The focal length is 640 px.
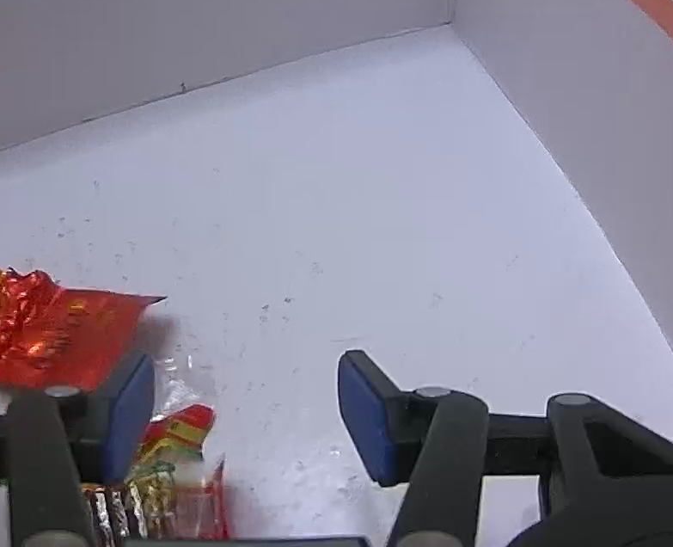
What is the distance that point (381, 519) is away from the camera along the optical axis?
0.211 meters

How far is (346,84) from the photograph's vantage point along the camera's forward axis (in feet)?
1.070

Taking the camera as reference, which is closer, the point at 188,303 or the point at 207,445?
the point at 207,445

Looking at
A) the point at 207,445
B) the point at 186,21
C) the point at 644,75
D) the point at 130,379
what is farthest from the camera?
the point at 186,21

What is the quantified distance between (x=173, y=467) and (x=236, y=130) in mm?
174

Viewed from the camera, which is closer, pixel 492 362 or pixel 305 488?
pixel 305 488

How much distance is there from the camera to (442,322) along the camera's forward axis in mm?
252

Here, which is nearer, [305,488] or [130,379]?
[130,379]

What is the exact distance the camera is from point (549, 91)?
0.891 feet

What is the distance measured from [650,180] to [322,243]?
5.48 inches

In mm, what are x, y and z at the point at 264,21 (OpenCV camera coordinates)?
(-36, -131, 312)

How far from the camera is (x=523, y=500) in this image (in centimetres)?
19.1

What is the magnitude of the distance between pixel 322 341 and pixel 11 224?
0.561 ft

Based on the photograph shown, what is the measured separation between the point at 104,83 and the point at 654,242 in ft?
0.902

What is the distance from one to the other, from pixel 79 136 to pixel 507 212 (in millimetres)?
225

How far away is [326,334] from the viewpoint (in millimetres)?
253

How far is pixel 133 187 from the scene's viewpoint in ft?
0.981

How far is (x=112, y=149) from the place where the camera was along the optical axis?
31.3 centimetres

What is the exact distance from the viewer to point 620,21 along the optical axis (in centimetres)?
20.1

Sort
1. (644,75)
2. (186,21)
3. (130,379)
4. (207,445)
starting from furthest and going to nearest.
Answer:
1. (186,21)
2. (207,445)
3. (644,75)
4. (130,379)

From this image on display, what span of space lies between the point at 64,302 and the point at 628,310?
23.3 centimetres

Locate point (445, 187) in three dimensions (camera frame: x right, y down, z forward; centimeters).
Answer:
(5.0, -3.9, 28.6)

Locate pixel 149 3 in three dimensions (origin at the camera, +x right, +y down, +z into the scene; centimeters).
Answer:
(-8.9, -13.1, 28.2)
